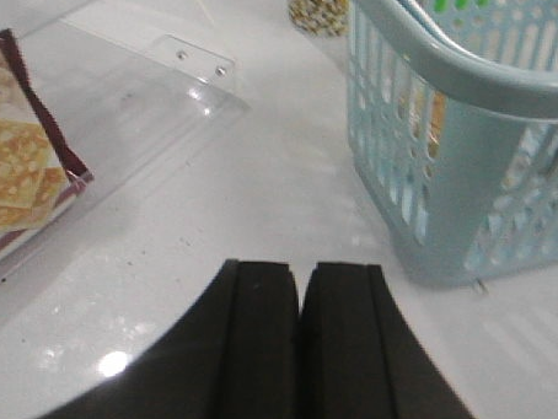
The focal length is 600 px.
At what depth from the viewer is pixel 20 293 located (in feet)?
1.305

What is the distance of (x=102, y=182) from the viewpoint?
0.470m

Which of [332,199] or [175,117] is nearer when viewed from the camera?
[332,199]

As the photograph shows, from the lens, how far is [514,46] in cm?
50.3

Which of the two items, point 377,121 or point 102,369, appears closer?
point 102,369

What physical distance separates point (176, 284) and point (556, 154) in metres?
0.246

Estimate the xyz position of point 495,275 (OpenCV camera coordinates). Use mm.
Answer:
(149, 45, 413)

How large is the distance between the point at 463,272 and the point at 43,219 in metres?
0.284

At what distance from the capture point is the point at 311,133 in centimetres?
51.5

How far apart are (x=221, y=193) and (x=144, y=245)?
0.236 ft

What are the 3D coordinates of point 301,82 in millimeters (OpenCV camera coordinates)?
(22, -121, 569)

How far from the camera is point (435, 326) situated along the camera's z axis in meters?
0.385

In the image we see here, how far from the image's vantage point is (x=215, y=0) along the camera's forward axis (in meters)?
0.677

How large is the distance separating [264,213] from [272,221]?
0.033ft

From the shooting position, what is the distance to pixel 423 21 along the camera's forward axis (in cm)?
28.4

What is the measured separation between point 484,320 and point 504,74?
0.631ft

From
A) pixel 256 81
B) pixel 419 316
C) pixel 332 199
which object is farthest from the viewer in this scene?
pixel 256 81

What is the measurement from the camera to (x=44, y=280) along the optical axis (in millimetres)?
405

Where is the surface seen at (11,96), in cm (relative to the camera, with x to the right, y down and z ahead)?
(-16.7, -7.1, 38.2)

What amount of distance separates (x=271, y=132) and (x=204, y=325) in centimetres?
43.1

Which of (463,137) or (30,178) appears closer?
(463,137)

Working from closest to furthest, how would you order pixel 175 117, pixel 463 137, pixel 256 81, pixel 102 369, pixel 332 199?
1. pixel 463 137
2. pixel 102 369
3. pixel 332 199
4. pixel 175 117
5. pixel 256 81

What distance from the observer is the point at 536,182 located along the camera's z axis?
332mm
